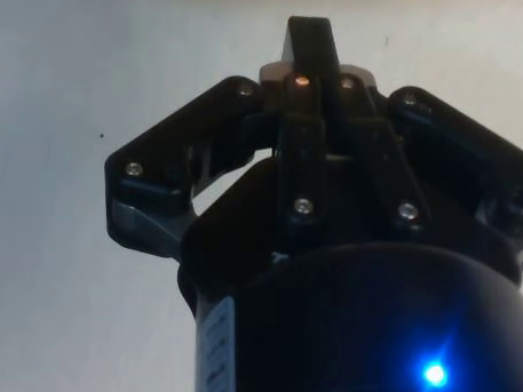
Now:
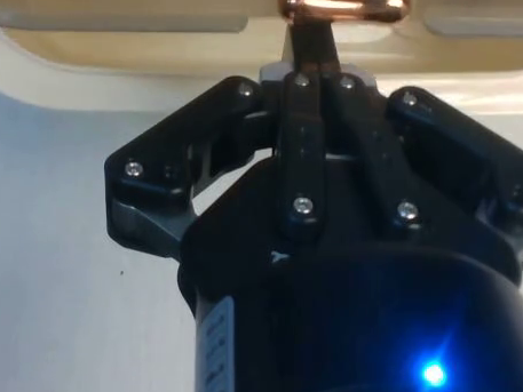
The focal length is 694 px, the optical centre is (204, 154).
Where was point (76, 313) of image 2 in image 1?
[51, 182]
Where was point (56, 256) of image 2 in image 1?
[22, 119]
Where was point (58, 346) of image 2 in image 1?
[35, 216]
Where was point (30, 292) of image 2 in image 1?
out of view
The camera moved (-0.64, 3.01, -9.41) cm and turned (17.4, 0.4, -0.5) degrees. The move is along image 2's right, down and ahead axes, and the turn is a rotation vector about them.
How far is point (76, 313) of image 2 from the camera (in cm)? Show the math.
In image 1: (51, 182)
Lens distortion: small
Corrected for the turn = (51, 182) rotated by (-17.4, -0.4, 0.5) degrees = (35, 401)
Shift in y = 401 - 313 = 88 px
Pixels from centre = 401 - 154 = 247 px
Depth = (focal length * move down - pixels from centre * move ahead) / shift = (694 * 3.01 - 247 * (-9.41)) / 88 = (2088.94 - (-2324.27)) / 88 = 4413.21 / 88 = 50.2 cm
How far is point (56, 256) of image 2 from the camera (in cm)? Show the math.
In image 1: (22, 119)
Lens distortion: small
Corrected for the turn = (22, 119) rotated by (-17.4, -0.4, 0.5) degrees = (10, 332)
Shift in y = 332 - 256 = 76 px
Pixels from centre = 332 - 154 = 178 px
Depth = (focal length * move down - pixels from centre * move ahead) / shift = (694 * 3.01 - 178 * (-9.41)) / 76 = (2088.94 - (-1674.98)) / 76 = 3763.92 / 76 = 49.5 cm
